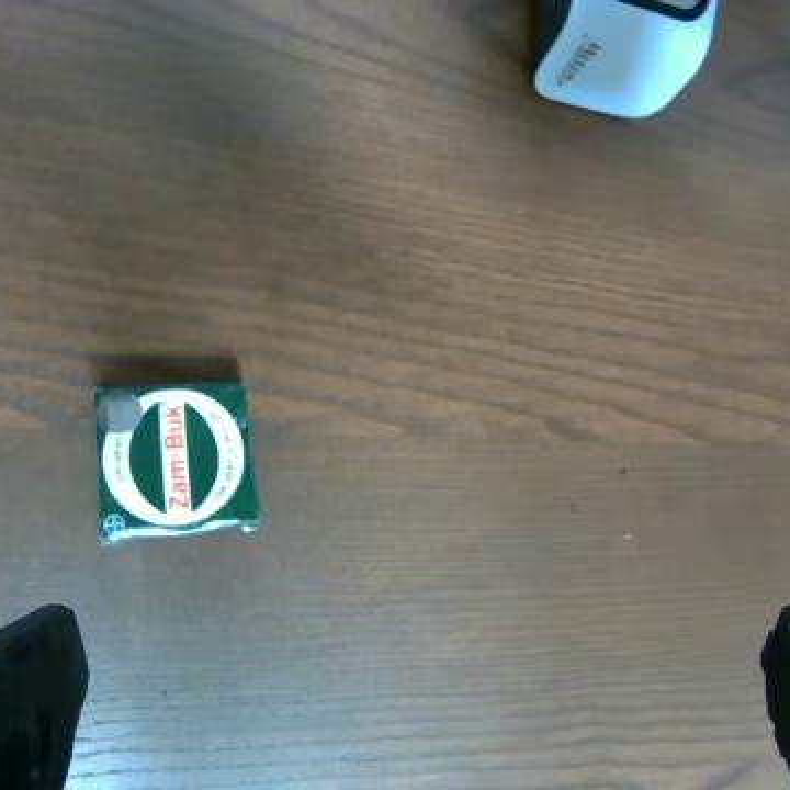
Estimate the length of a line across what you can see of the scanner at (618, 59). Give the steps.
Real size ≈ 9.5 cm
Opposite edges: (534, 59), (705, 59)
Size in pixels = 705 - 534 = 171 px
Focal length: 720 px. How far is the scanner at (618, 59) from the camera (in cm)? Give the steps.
Depth = focal length · real size / size in pixels = 720 · 9.5 / 171 = 40.0 cm
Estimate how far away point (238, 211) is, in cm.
34.5
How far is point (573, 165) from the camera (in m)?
0.418
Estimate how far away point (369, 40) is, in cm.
38.5
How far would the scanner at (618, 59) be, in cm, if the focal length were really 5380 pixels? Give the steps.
Depth = focal length · real size / size in pixels = 5380 · 9.5 / 171 = 298.9 cm
